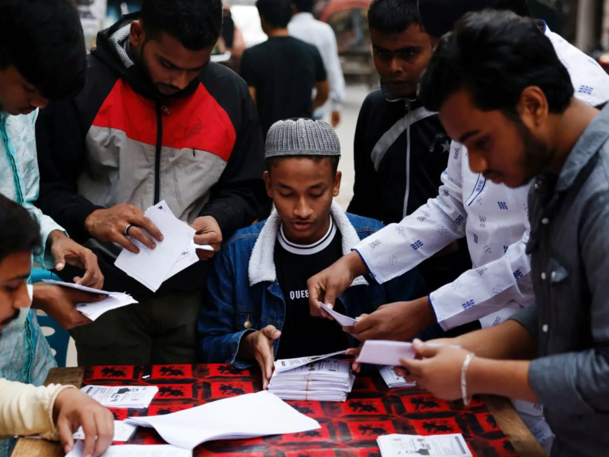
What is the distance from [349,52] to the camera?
67.9ft

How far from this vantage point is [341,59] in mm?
21019

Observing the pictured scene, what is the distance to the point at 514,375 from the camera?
163 centimetres

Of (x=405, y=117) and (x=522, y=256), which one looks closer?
(x=522, y=256)

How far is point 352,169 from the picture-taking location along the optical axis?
422 inches

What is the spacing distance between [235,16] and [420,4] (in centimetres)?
1238

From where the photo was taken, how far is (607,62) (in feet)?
40.1

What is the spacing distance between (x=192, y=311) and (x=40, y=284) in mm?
723

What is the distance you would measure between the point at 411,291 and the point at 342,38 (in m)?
18.3

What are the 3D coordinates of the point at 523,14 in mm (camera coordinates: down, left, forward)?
(-592, -607, 2342)

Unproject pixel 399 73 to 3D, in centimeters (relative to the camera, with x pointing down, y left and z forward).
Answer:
(-55, -33, 296)

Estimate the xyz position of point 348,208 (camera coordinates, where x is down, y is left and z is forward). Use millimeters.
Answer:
(-83, -180, 3455)

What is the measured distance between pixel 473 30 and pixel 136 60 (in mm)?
1538

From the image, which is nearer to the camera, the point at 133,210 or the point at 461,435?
the point at 461,435

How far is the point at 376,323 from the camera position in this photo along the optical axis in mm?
2396

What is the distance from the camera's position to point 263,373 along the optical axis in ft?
7.93

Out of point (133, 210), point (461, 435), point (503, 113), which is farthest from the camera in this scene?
point (133, 210)

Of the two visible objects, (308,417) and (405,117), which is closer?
(308,417)

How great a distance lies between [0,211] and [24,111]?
64 centimetres

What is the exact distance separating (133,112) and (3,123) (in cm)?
54

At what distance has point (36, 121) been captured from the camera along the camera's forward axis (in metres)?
2.81

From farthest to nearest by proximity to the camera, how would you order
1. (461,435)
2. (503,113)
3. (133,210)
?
1. (133,210)
2. (461,435)
3. (503,113)

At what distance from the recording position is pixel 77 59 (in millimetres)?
2218
